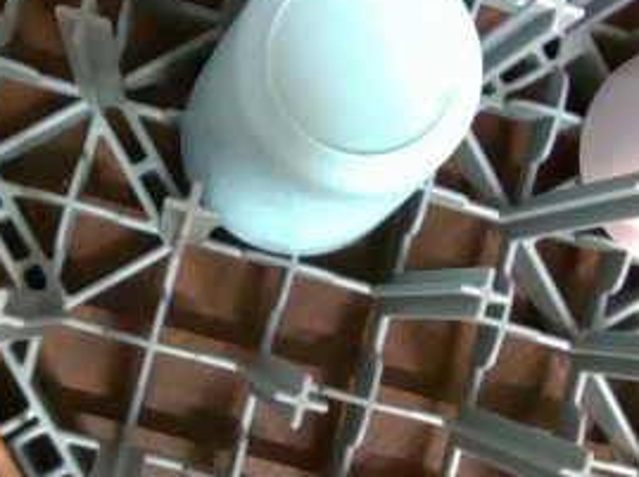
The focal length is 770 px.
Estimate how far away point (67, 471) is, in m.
0.263
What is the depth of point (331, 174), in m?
0.172
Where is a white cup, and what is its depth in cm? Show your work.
Position in the image: (336, 98)
Endpoints: (243, 13), (416, 186)
Span in pixels = √((416 - 243)² + (186 - 13)²) = 245 px
Real span ≈ 5.5 cm
Depth = focal length · real span / span in pixels = 770 · 5.5 / 245 = 17.3 cm
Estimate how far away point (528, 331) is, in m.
0.272
